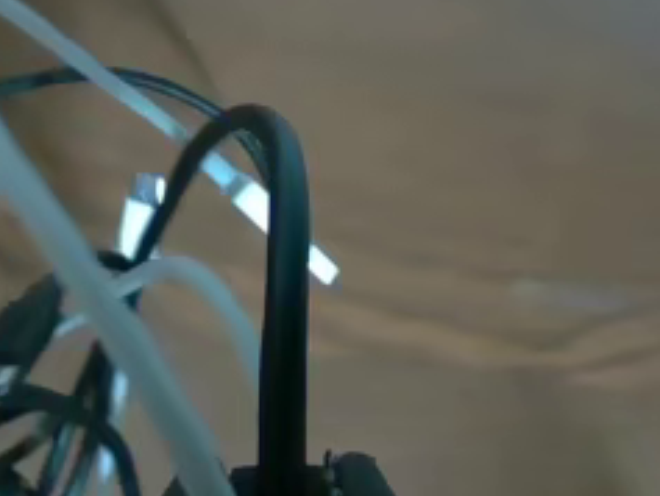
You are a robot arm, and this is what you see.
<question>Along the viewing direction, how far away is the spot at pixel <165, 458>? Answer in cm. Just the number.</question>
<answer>34.3</answer>
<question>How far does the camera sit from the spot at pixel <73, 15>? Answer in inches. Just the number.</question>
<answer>13.6</answer>
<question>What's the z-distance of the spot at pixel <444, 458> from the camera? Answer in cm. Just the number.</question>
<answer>44.2</answer>
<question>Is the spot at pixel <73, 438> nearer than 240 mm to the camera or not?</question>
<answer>no</answer>
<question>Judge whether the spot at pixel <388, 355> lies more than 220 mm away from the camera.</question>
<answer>yes</answer>
